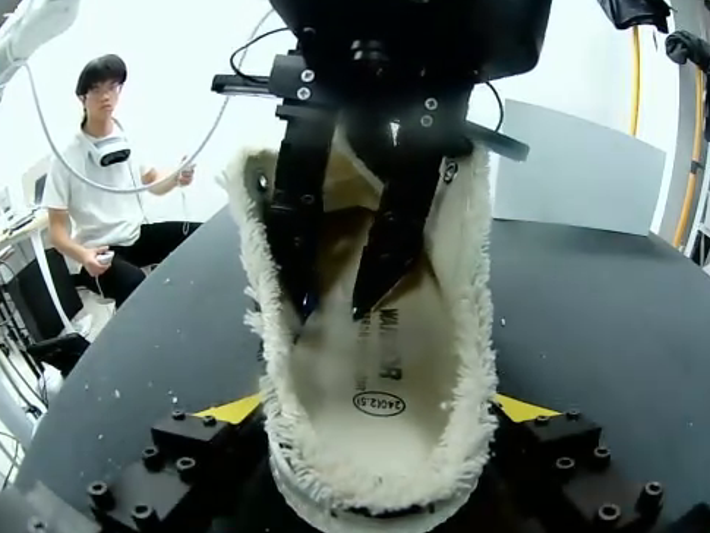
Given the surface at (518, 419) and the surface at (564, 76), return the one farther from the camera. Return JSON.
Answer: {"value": "surface at (564, 76)"}
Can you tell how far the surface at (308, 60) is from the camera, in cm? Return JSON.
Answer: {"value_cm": 9.4}
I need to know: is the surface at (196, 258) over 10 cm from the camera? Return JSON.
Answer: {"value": true}
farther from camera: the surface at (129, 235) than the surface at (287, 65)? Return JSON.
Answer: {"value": true}
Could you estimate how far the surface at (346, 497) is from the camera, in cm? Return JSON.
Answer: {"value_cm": 5.5}
